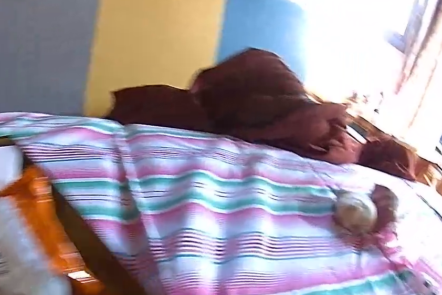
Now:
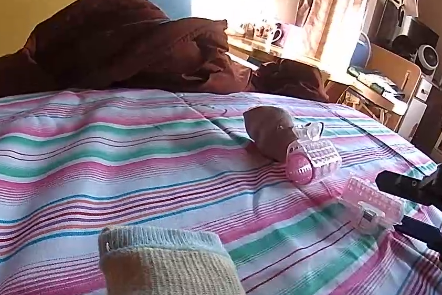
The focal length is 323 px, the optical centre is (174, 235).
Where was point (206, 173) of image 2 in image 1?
[329, 232]
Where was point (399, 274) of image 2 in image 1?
out of view
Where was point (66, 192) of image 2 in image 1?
[251, 227]
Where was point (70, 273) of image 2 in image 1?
[264, 280]
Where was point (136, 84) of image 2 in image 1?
[276, 144]
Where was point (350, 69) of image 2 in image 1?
[438, 144]
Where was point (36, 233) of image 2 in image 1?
[239, 251]
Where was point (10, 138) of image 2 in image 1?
[201, 173]
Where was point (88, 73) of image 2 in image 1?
[243, 127]
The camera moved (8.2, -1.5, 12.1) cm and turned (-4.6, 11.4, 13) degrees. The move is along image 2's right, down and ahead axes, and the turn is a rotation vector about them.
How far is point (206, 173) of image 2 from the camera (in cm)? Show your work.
Same point in image 1: (329, 232)
Lens distortion: too large to triangulate
Depth ≈ 27.8 cm
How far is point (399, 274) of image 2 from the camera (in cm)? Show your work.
Same point in image 1: out of view, so can't triangulate
Depth ≈ 21.9 cm
